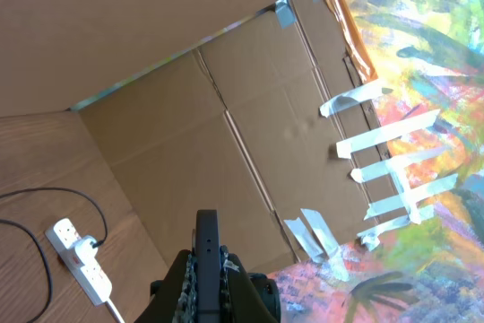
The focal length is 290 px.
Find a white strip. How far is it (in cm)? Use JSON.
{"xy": [396, 129], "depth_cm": 91.7}
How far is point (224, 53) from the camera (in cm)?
89.3
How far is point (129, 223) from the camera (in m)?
0.954
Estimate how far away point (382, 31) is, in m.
0.860
